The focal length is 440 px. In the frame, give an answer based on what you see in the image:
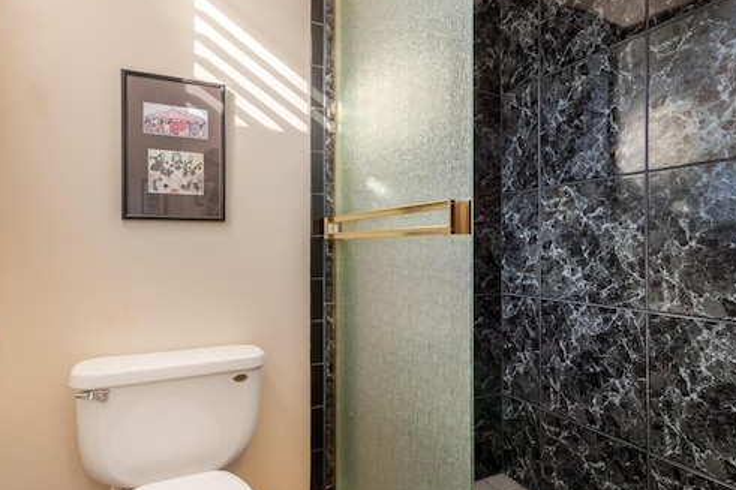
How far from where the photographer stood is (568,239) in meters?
1.93

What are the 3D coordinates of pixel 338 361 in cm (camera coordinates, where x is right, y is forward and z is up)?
(-11, 177, -47)

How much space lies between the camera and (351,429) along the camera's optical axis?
164cm

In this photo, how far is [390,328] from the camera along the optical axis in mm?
1374

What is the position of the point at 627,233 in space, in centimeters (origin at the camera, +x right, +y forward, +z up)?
(102, 168, 5)

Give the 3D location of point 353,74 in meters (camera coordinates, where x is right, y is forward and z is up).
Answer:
(-0.05, 1.66, 0.63)

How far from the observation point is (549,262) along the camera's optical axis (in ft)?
6.66

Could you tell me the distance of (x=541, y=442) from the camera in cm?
202

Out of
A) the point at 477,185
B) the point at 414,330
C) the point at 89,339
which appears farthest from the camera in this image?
the point at 477,185

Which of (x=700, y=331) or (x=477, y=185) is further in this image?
(x=477, y=185)

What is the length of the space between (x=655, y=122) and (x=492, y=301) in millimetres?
1101

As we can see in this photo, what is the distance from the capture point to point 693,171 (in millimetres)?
1454

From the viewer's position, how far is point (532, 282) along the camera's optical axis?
2113mm

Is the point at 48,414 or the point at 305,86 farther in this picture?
the point at 305,86

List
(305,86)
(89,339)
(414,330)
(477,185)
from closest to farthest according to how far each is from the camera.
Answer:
(414,330) → (89,339) → (305,86) → (477,185)

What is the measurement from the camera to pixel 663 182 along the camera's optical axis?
5.09 ft

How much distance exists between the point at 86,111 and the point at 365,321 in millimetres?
1130

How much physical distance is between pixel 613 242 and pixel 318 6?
4.92 ft

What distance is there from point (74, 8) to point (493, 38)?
72.9 inches

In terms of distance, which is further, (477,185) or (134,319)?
(477,185)

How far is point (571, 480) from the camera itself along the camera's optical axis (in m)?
1.88

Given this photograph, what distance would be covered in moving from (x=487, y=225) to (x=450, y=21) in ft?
4.45

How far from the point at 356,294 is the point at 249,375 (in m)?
0.45
